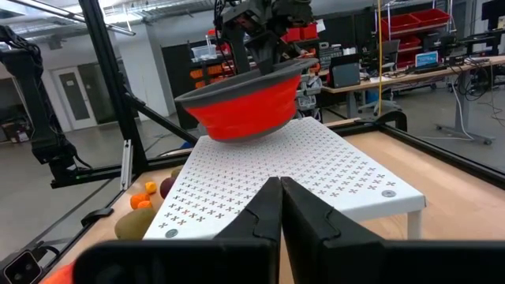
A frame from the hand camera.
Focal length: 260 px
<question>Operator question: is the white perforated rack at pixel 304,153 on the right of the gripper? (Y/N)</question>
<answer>Y</answer>
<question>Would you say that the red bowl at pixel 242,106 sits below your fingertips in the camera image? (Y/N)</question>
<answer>N.</answer>
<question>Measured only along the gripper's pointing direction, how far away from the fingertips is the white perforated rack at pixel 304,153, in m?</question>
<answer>About 0.195 m.</answer>
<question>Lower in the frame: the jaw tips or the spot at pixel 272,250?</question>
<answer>The spot at pixel 272,250 is lower in the frame.</answer>
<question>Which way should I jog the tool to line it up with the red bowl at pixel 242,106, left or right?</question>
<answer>left</answer>
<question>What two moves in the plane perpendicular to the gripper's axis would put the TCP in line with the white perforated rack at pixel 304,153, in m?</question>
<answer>The gripper should go 0.050 m right and 0.064 m down.</answer>
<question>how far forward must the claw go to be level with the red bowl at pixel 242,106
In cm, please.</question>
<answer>Something like 21.0 cm.</answer>
